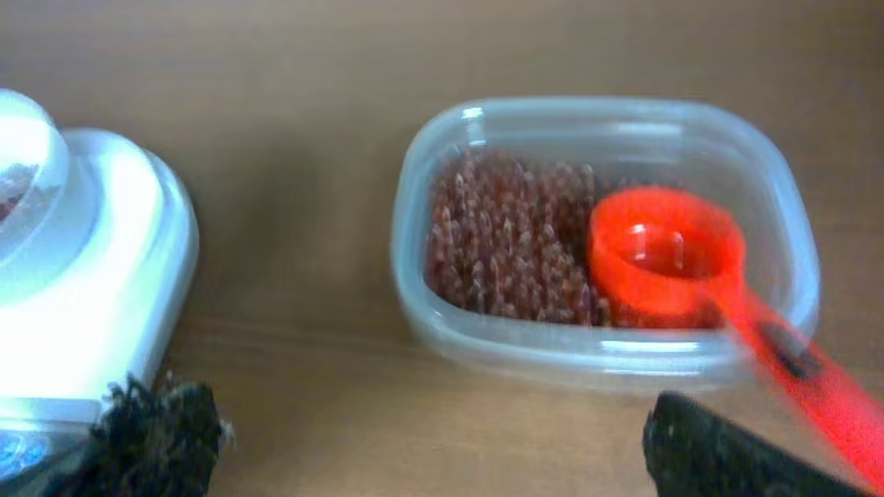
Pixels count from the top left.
Robot, how far forward along the gripper's pointing direction is the red scoop at (670,256) from your fingertips (mm)? Just the number.

114

Relative to the gripper, how far over to the left or right is the red scoop at (670,256) (mm)? Just the number. Count right as positive.

106

